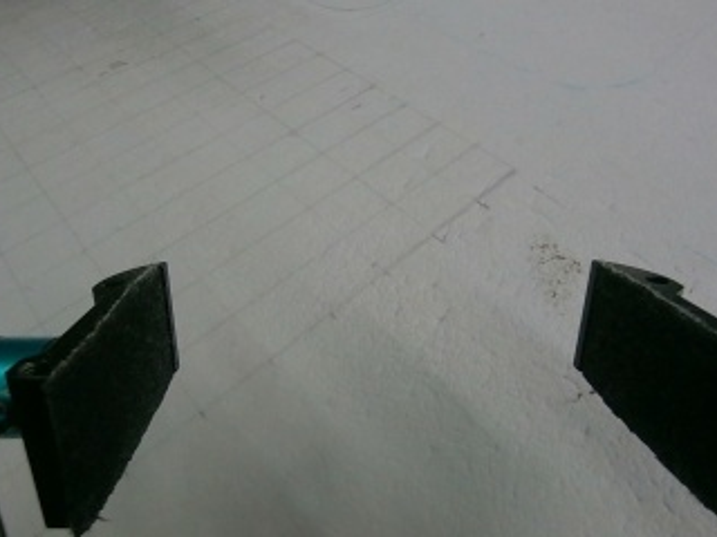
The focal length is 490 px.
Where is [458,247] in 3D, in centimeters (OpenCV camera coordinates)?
(3.4, -0.7, 17.0)

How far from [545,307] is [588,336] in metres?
0.057

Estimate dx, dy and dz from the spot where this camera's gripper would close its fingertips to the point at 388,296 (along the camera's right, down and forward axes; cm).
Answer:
(0.9, 0.3, 4.4)

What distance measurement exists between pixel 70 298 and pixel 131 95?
0.116 metres

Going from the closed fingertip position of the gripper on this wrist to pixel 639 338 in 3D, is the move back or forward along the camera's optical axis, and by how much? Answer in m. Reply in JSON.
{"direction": "back", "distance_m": 0.027}

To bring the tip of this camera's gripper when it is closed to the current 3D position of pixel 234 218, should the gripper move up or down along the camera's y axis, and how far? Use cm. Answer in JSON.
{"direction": "up", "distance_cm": 2.5}

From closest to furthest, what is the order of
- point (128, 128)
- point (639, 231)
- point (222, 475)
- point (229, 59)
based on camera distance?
point (222, 475), point (639, 231), point (128, 128), point (229, 59)

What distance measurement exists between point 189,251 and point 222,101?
88 mm

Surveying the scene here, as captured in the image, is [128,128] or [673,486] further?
[128,128]

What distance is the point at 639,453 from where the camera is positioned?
12.9cm

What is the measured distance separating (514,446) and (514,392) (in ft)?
0.049

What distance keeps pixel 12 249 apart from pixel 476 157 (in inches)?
7.01

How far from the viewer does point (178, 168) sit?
19.3cm

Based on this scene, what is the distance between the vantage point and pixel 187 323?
149 millimetres

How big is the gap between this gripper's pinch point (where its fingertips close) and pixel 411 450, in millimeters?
46

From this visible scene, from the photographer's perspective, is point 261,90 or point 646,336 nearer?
point 646,336

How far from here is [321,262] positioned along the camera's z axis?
164mm

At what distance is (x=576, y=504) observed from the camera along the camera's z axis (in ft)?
0.398

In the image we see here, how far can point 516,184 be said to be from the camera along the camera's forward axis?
0.189 meters

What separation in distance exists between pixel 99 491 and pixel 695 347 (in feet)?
0.289

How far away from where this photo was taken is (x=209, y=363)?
0.464ft

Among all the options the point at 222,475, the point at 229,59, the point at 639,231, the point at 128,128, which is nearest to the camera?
the point at 222,475

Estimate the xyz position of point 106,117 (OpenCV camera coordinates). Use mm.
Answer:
(-115, -69, 213)

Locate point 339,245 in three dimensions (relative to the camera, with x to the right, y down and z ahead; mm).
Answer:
(-7, -8, 169)

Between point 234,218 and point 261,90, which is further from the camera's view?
point 261,90

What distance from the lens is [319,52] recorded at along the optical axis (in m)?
0.244

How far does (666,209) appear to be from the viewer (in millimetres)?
181
